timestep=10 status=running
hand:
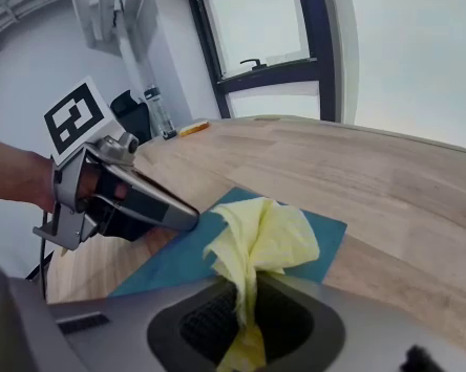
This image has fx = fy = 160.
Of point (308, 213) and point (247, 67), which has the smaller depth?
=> Point (308, 213) and point (247, 67) differ in depth, and the closer of them is point (308, 213).
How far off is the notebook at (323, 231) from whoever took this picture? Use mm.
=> As far as I can tell, the notebook at (323, 231) is 116 mm from the camera.
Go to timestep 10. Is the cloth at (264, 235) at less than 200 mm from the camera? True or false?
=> True
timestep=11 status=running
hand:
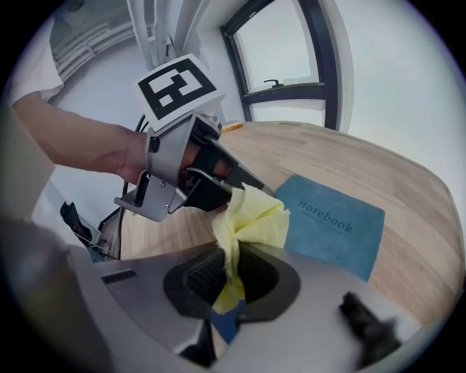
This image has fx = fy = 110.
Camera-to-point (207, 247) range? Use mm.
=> The z-distance from the camera to point (207, 247) is 83 mm.
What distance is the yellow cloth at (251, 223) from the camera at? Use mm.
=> The yellow cloth at (251, 223) appears at a camera distance of 104 mm.
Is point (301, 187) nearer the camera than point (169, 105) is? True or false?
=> False
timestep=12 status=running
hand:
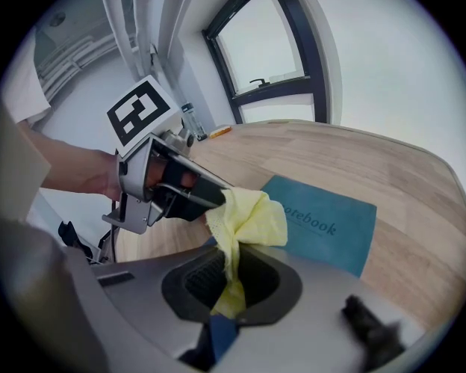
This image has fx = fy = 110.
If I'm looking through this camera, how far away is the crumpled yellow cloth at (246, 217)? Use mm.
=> The camera sees the crumpled yellow cloth at (246, 217) at a depth of 106 mm.
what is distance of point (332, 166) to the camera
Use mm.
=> As far as I can tell, point (332, 166) is 158 mm from the camera.
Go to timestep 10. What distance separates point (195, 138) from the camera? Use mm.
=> The distance between the camera and point (195, 138) comes out to 563 mm.
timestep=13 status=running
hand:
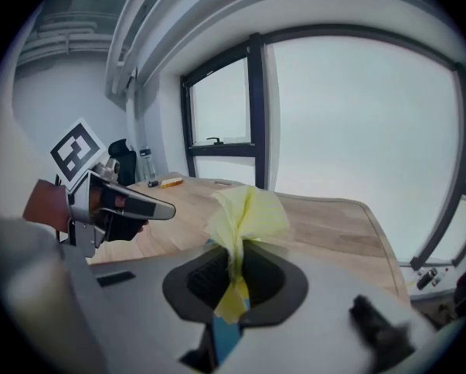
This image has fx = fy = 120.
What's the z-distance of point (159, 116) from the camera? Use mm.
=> Point (159, 116) sits 988 mm from the camera.
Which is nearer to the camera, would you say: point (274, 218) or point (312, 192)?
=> Between point (312, 192) and point (274, 218), the nearer to the camera turns out to be point (274, 218).
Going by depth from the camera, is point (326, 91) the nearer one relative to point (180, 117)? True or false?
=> True
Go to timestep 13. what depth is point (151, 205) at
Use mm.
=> Point (151, 205) appears at a camera distance of 140 mm.
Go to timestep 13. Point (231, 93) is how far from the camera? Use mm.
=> Relative to the camera, point (231, 93) sits at a depth of 826 mm.
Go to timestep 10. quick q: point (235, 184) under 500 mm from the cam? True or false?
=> True
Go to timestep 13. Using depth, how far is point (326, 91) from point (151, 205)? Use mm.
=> Point (326, 91) and point (151, 205) sit about 963 mm from each other.
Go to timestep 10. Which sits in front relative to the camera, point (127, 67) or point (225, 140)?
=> Of point (225, 140) and point (127, 67), the one nearer the lens is point (225, 140).
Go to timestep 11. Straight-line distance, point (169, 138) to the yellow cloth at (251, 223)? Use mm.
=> From point (169, 138) to the yellow cloth at (251, 223) it is 100 mm.
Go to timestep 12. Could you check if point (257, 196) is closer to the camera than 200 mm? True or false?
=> True
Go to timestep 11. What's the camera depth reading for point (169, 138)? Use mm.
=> The camera sees point (169, 138) at a depth of 67 mm.
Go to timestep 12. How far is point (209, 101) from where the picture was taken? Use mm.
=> Point (209, 101) appears at a camera distance of 972 mm.
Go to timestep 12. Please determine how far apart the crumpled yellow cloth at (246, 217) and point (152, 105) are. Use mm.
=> Taking depth into account, the crumpled yellow cloth at (246, 217) and point (152, 105) are 134 mm apart.
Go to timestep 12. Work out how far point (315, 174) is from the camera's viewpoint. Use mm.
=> As far as I can tell, point (315, 174) is 161 mm from the camera.
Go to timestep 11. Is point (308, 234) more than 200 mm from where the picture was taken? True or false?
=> False
